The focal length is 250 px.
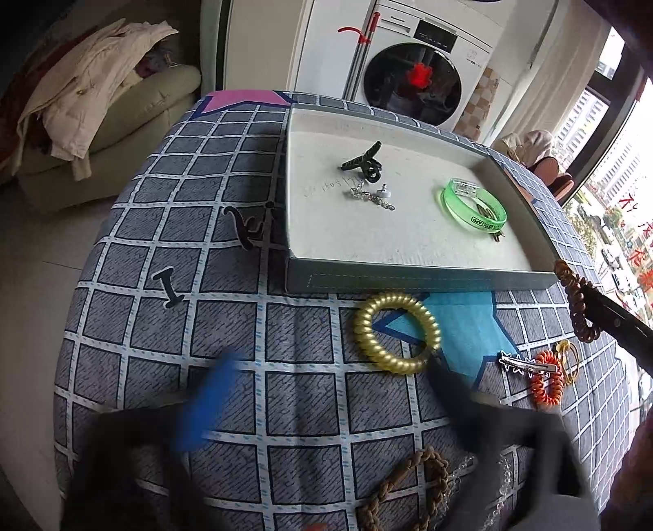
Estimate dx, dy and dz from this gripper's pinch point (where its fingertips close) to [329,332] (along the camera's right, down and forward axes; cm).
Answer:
(0.0, -0.5, 1.1)

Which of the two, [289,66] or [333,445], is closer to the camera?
[333,445]

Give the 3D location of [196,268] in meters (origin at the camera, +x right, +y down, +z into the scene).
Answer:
(-0.086, -0.007, 0.147)

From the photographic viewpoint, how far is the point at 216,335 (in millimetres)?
128

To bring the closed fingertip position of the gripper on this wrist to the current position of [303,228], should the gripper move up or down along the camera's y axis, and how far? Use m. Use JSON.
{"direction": "up", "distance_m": 0.070}

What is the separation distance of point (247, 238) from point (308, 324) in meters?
0.071

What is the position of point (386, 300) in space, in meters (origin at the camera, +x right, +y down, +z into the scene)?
(0.036, 0.013, 0.157)

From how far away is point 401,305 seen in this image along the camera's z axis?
159 millimetres

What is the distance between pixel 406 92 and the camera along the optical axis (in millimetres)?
934

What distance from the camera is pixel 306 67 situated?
89.0 centimetres

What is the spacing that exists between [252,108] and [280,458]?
0.381 metres

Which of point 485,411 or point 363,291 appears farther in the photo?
point 363,291

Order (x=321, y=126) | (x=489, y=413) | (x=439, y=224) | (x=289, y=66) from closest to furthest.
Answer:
(x=489, y=413), (x=439, y=224), (x=321, y=126), (x=289, y=66)

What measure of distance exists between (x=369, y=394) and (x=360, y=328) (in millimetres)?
39

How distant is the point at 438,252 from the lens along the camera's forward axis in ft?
0.629

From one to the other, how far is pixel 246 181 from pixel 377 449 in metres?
0.214

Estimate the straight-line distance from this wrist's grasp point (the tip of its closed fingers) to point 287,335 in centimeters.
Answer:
2.4

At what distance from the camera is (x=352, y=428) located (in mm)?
116

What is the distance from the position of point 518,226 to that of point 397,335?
24.8 cm

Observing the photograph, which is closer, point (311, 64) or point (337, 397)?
point (337, 397)

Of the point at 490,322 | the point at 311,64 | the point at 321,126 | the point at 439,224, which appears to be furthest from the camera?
the point at 311,64

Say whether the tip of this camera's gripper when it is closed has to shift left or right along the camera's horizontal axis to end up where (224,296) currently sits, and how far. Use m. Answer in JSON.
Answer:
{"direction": "left", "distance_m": 0.062}

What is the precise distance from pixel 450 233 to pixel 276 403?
7.74 inches

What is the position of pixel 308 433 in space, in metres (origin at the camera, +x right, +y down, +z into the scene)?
(-0.010, 0.078, 0.110)

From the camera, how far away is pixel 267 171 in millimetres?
205

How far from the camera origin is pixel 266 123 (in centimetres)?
25.7

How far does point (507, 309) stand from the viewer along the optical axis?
18.1 centimetres
